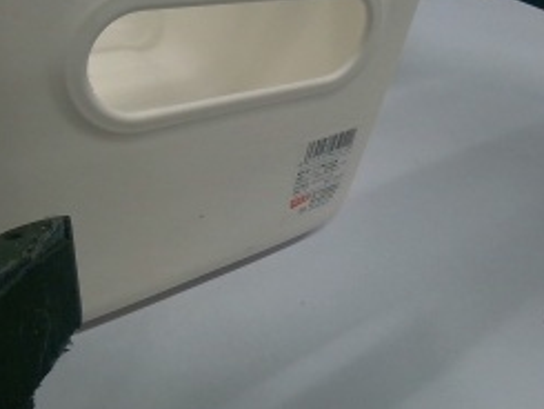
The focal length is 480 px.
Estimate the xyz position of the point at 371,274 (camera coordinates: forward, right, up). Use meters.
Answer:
(0.224, 0.046, -0.032)

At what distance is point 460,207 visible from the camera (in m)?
0.272

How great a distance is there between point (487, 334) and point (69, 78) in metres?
0.190

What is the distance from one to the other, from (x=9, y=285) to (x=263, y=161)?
0.117m

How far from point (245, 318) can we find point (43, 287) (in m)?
0.126

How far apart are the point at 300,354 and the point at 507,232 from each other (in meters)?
0.145

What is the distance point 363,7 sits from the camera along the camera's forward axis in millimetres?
163

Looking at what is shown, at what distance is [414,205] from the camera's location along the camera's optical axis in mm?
268

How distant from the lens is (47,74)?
11.2cm

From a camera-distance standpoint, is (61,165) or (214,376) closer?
(61,165)

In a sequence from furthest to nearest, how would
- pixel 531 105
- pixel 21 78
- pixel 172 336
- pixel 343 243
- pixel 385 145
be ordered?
pixel 531 105
pixel 385 145
pixel 343 243
pixel 172 336
pixel 21 78

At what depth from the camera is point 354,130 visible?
0.654 feet

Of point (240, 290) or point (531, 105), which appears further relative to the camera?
point (531, 105)

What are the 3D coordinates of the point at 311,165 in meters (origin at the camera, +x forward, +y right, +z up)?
(0.199, 0.017, 0.016)

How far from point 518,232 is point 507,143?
3.92 inches

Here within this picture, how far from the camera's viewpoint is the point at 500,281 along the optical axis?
23.4 centimetres

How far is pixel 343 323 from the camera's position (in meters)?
0.202

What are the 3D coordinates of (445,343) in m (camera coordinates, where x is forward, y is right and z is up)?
(0.202, 0.073, -0.058)

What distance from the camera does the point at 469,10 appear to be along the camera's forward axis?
1.878ft

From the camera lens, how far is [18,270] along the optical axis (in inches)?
2.84

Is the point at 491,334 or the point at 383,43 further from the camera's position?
the point at 491,334

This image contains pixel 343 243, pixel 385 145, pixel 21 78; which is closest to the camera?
pixel 21 78
